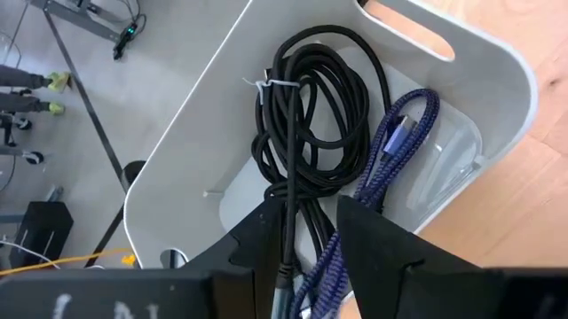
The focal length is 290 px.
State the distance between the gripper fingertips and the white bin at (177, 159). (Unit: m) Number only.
0.110
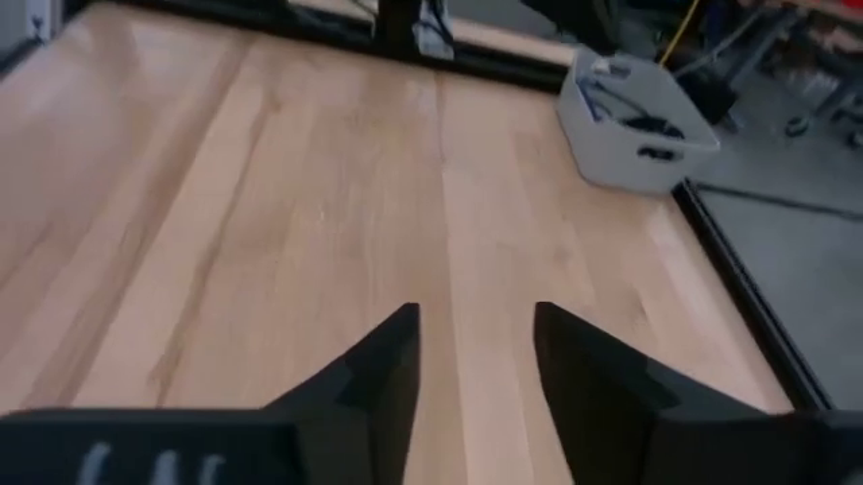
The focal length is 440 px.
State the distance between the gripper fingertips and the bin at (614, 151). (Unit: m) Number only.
0.435
